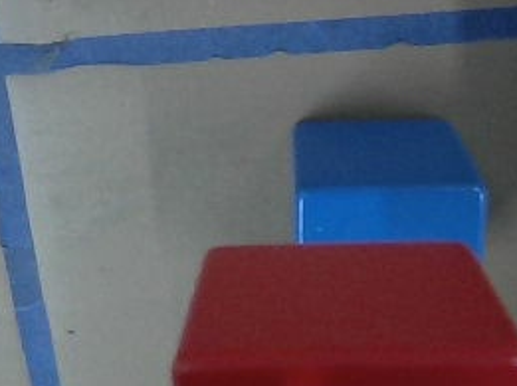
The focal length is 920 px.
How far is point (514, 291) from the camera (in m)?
0.303
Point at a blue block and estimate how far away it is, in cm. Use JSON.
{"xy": [379, 183], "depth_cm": 23.7}
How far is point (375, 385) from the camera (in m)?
0.131
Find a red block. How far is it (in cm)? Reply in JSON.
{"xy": [353, 381], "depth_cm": 13.1}
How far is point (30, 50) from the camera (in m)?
0.270
